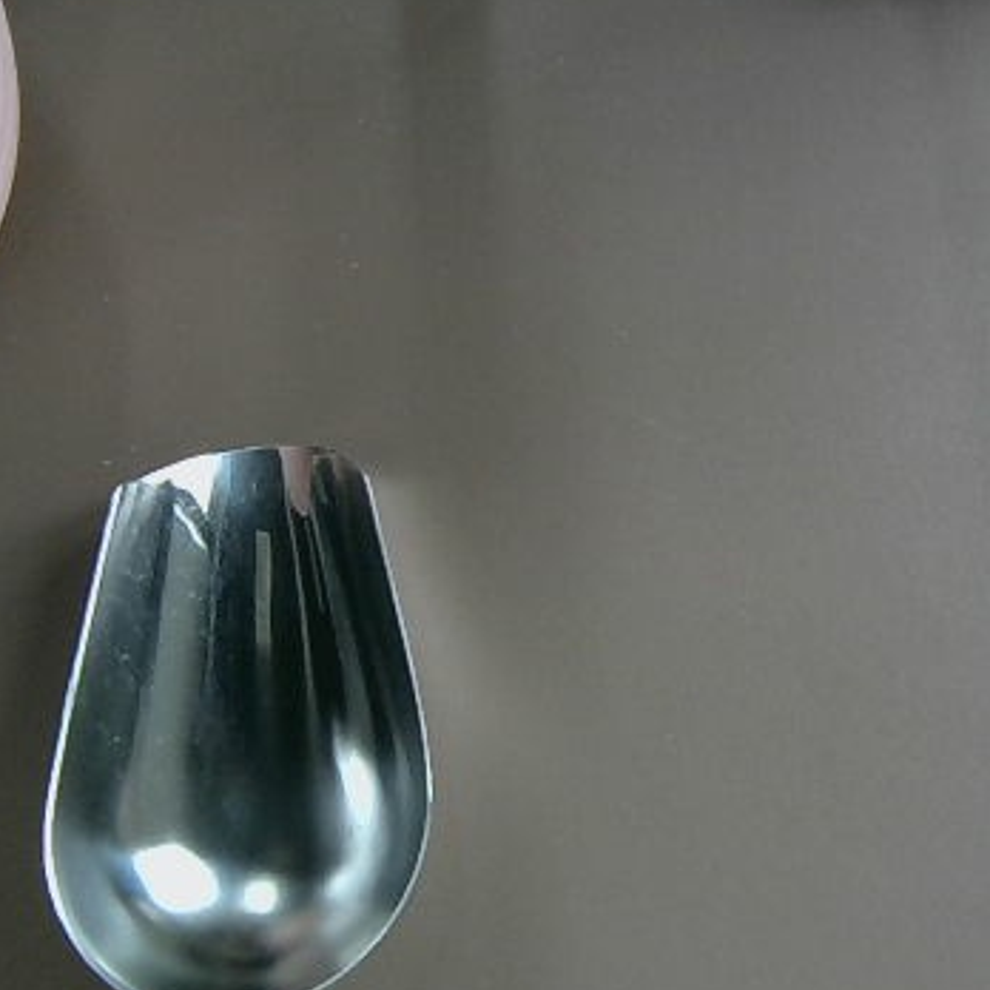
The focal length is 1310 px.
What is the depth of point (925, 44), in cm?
37.4
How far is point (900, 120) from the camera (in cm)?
37.2
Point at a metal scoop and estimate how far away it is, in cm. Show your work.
Pixel: (240, 792)
Edges: (51, 779), (423, 847)
Size in the image = sqrt((423 - 51)^2 + (847 - 779)^2) = 378 px
Physical size: about 9.7 cm
Depth = focal length * physical size / size in the image = 1310 * 9.7 / 378 = 33.6 cm
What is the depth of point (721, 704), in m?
0.363
